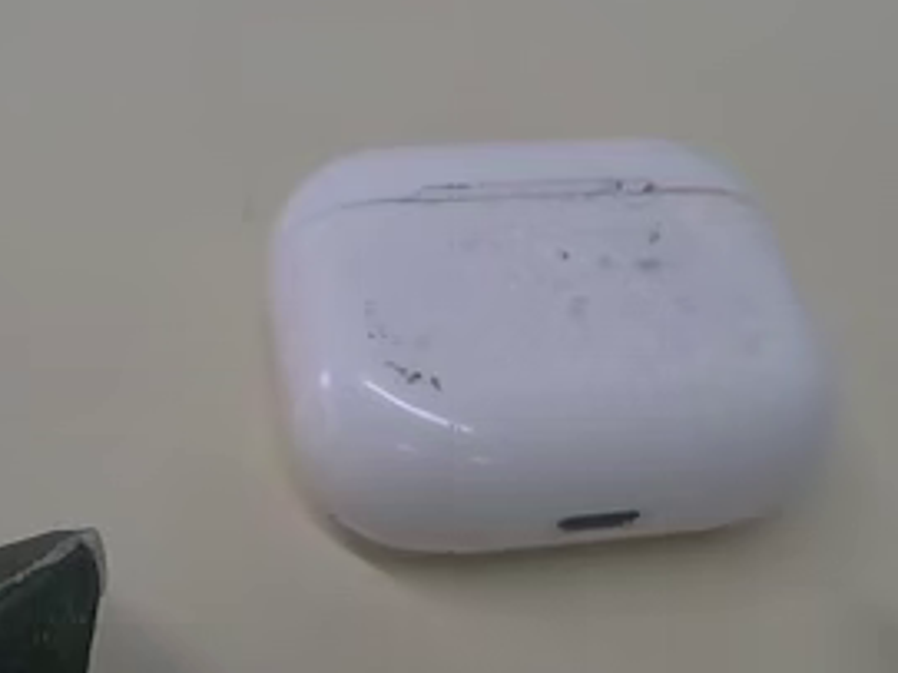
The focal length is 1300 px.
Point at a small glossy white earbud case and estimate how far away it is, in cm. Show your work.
Pixel: (545, 346)
Edges: (280, 360), (809, 325)
Size in pixels = sqrt((809 - 280)^2 + (360 - 325)^2) = 530 px
Actual size ≈ 4.6 cm
Depth = focal length * actual size / size in pixels = 1300 * 4.6 / 530 = 11.3 cm
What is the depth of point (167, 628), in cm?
10.9
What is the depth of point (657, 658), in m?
0.112
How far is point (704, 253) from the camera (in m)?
0.117
